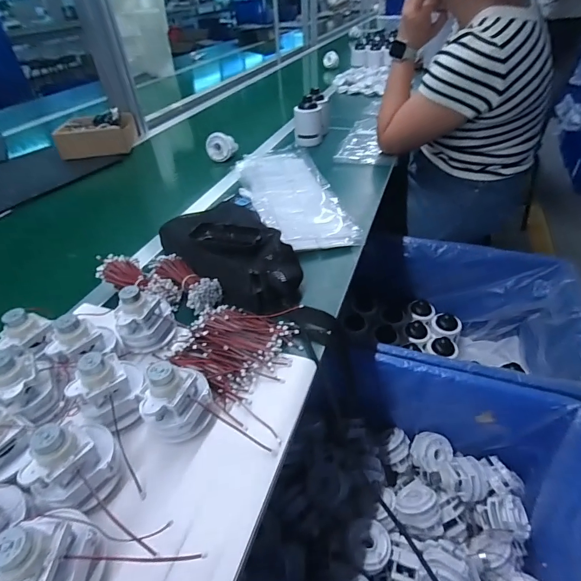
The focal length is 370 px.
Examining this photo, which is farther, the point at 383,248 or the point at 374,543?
the point at 383,248

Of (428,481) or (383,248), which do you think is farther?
(383,248)

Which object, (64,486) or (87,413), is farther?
(87,413)

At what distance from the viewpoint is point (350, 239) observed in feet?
2.18

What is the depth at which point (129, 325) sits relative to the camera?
453 millimetres

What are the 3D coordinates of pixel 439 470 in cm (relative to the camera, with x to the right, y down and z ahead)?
(27.9, 33.7, 68.4)

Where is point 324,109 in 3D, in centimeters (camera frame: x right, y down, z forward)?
(10.2, -53.3, 107.9)

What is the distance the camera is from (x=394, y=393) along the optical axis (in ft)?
2.36

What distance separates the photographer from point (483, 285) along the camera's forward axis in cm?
95.5

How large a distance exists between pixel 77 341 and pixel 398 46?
934 millimetres

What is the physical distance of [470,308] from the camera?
99.1cm

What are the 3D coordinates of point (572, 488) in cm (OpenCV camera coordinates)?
(43.2, 30.3, 56.0)

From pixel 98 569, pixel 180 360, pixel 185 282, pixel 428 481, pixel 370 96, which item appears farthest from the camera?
pixel 370 96

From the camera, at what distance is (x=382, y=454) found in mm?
717

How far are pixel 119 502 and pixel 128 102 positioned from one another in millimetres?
1269

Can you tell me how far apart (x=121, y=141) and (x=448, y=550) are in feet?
4.16

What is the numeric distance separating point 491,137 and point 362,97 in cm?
79.9

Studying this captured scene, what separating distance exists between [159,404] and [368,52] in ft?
6.66

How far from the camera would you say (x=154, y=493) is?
0.35 meters

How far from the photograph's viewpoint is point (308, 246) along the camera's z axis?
2.073 feet

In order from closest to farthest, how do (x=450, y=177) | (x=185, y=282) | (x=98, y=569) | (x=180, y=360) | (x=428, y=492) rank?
(x=98, y=569) → (x=180, y=360) → (x=185, y=282) → (x=428, y=492) → (x=450, y=177)

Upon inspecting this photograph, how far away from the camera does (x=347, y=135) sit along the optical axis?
44.64 inches
